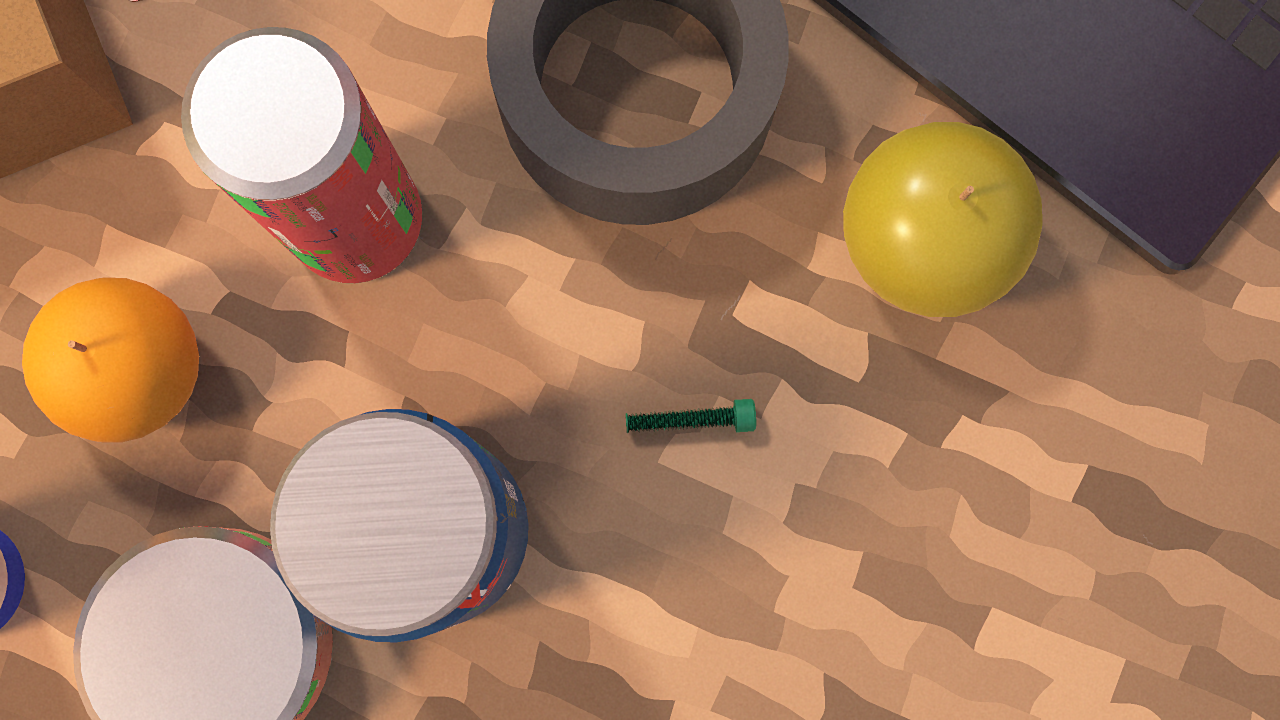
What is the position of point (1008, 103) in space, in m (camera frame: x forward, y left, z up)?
(0.537, -0.142, 0.099)

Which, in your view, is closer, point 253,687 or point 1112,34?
point 253,687

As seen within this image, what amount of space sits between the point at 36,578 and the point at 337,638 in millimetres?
115

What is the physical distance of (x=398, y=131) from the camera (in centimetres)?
54.6

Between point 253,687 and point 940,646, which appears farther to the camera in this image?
point 940,646

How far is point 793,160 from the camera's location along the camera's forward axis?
0.545m

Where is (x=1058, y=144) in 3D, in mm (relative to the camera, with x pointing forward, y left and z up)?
(535, -161, 83)

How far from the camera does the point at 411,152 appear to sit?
544mm

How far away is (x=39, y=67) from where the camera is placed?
0.475m

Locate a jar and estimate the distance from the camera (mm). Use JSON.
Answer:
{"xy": [397, 526], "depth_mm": 409}

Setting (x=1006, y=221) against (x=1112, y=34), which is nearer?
(x=1006, y=221)

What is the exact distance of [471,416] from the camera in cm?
53.0

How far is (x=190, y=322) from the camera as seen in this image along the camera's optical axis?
0.534m

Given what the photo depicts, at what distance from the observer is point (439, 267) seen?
1.765 feet

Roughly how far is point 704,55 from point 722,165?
76mm

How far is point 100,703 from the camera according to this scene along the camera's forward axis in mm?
480

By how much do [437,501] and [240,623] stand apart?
11.9cm

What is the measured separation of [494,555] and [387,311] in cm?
14.5
